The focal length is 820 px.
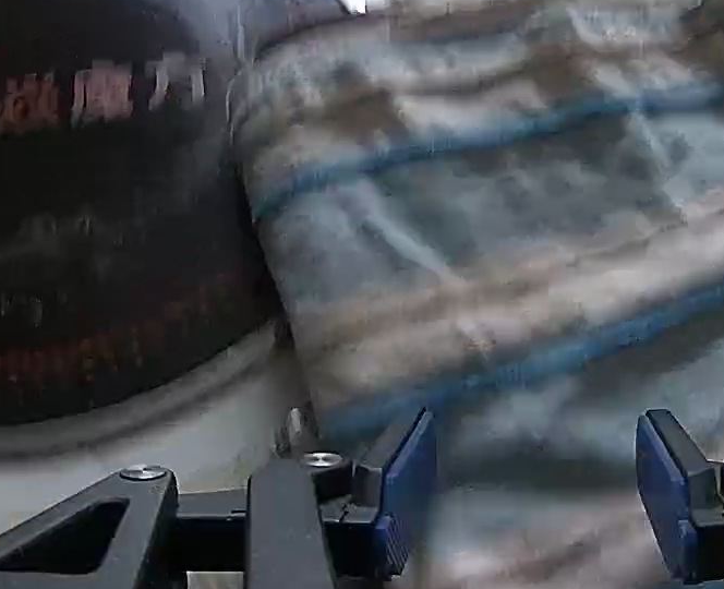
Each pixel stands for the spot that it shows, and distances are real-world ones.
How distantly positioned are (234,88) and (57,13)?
0.08m

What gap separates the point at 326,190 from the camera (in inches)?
7.99

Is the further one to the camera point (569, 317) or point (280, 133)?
point (280, 133)

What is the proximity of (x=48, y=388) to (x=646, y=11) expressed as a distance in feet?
0.70

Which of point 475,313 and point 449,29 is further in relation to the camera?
point 449,29

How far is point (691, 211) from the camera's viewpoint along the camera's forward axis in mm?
202

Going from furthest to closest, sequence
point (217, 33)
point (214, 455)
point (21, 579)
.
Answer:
point (217, 33) → point (214, 455) → point (21, 579)

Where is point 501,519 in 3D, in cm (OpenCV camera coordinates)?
(2.7, 4.7, 16.3)

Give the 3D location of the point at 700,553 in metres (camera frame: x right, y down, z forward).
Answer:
(0.041, 0.034, 0.093)

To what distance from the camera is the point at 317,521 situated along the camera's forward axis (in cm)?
9.0

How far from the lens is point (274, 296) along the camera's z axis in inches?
8.49

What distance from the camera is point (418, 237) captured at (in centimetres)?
19.9

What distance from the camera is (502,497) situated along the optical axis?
16.5cm

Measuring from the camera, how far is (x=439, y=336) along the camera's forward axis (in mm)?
183

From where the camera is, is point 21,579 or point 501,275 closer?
point 21,579

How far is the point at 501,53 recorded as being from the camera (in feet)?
0.75

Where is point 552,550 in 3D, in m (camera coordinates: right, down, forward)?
(0.038, 0.054, 0.160)

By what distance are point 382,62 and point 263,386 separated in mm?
97

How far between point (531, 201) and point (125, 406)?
116 millimetres

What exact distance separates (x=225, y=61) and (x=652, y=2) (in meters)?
0.14

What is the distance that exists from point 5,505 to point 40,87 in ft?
0.46

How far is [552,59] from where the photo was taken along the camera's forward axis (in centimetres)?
22.5

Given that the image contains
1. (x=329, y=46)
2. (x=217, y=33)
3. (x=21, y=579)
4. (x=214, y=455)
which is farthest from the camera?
(x=217, y=33)
